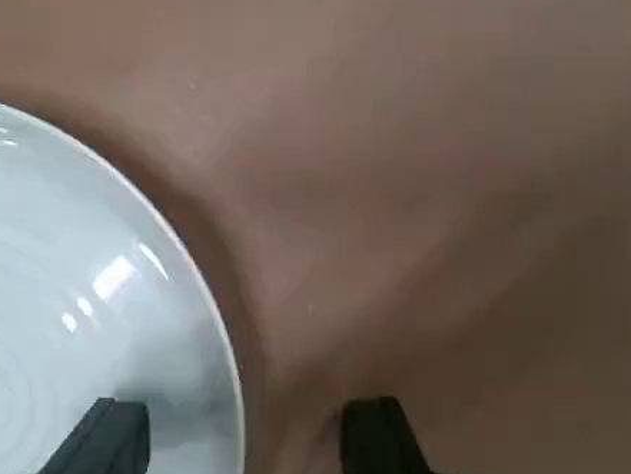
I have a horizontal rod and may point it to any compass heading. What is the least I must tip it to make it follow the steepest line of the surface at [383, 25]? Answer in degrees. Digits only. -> 0
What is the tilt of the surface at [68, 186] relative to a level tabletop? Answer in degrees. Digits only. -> 17
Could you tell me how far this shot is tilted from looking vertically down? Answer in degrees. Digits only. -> 5
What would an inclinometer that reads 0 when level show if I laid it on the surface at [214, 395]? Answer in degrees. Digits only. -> 24
